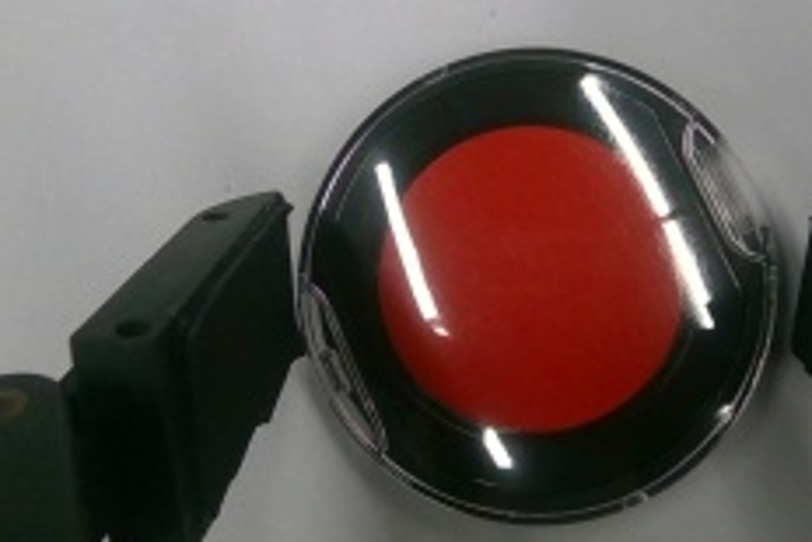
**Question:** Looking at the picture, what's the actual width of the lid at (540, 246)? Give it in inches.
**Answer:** 2.4 in

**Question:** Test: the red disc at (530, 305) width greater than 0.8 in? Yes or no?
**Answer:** Yes

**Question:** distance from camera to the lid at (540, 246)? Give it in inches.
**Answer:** 3.9 in

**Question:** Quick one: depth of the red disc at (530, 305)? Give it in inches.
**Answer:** 3.9 in

